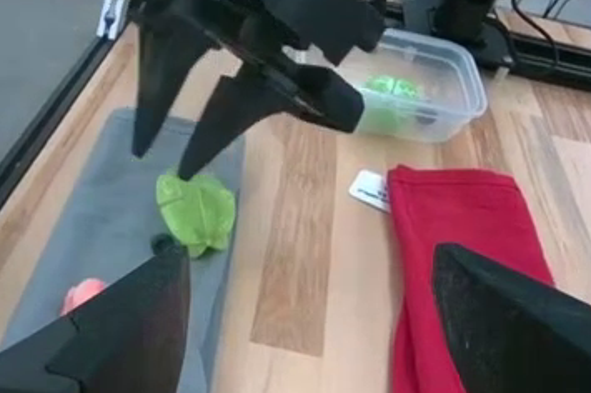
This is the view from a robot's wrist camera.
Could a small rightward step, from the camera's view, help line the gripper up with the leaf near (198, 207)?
No
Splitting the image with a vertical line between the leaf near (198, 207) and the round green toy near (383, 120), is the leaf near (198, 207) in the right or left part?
Left
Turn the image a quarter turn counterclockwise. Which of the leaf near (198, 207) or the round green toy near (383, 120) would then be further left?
The round green toy
